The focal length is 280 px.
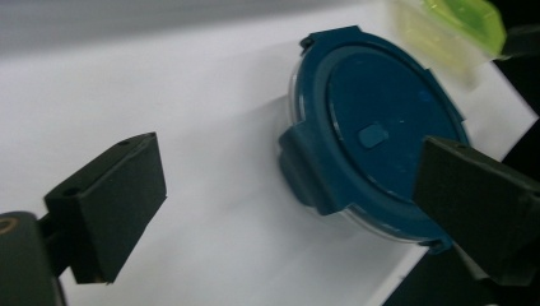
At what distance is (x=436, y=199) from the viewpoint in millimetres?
85

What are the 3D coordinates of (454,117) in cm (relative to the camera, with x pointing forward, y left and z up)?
(20.6, -13.8, 2.6)

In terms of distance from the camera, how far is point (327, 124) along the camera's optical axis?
15.2cm

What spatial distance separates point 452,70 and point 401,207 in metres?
0.339

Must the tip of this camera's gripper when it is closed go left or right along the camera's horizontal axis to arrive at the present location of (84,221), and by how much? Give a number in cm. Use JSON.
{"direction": "left", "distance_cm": 5.0}

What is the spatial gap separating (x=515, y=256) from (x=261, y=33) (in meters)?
0.243

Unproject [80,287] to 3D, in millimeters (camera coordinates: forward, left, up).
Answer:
(134, 93, -66)

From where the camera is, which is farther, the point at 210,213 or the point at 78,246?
the point at 210,213

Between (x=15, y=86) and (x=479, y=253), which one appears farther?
(x=15, y=86)

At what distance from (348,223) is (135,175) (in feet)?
0.592

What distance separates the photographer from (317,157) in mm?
143

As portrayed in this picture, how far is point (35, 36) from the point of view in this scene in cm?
16.9

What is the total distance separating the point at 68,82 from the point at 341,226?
0.211m

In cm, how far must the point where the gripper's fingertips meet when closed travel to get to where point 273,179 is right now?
9.6

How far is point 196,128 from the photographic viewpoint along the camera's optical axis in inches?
7.63

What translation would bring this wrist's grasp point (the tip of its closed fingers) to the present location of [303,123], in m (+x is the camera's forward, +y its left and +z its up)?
(0.035, -0.008, 0.018)

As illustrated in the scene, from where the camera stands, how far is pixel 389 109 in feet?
0.583

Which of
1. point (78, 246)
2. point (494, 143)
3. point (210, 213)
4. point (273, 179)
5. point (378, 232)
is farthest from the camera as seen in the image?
point (494, 143)

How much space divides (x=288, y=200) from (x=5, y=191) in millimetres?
161

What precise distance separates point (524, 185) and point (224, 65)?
8.01 inches

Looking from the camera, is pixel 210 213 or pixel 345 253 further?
pixel 345 253

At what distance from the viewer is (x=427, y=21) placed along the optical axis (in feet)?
1.347

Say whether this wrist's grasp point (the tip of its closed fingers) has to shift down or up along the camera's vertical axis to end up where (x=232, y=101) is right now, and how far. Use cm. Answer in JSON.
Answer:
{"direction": "up", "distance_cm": 4.2}

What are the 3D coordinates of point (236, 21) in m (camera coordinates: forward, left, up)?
(0.247, 0.030, 0.118)

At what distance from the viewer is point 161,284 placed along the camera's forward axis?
15.0cm

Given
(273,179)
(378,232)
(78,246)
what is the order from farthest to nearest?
(273,179) → (378,232) → (78,246)

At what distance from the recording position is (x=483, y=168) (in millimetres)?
71
